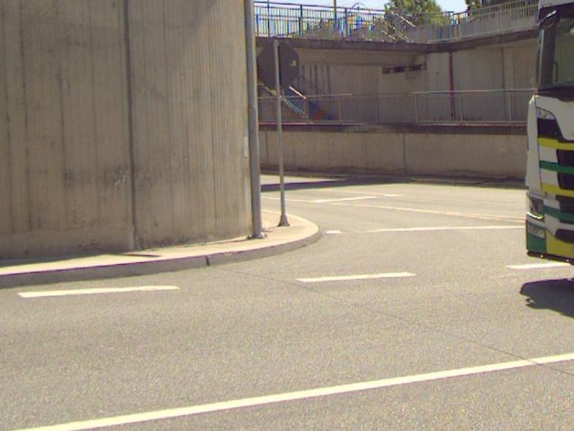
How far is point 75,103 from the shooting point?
408 inches

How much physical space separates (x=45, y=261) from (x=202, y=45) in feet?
14.3

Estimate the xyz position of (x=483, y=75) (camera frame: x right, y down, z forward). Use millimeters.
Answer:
(8569, -5858, 37383)

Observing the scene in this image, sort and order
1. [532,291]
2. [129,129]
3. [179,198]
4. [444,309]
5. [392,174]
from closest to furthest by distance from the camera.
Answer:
[444,309] < [532,291] < [129,129] < [179,198] < [392,174]

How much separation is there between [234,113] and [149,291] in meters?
5.98

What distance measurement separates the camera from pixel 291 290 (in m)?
8.95

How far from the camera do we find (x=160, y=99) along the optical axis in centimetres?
1176

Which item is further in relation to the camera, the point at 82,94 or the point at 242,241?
the point at 242,241

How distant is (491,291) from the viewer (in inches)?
360

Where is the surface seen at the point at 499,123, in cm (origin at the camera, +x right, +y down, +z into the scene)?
(831, -348, 3388)

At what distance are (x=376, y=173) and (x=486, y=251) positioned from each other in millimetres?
25661

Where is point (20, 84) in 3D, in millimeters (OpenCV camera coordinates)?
(-2980, -1404, 9770)

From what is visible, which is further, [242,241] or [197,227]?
[242,241]

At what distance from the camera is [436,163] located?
35716 mm

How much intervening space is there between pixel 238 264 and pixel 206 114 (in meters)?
2.79

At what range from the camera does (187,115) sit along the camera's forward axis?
1245 centimetres

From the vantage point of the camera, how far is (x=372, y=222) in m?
19.0

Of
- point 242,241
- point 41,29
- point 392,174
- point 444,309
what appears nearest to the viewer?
point 444,309

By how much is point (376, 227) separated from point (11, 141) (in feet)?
31.3

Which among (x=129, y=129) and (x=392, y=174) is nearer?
(x=129, y=129)

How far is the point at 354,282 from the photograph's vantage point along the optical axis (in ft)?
31.0

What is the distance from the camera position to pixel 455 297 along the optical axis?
875cm

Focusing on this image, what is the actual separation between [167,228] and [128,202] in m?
0.92
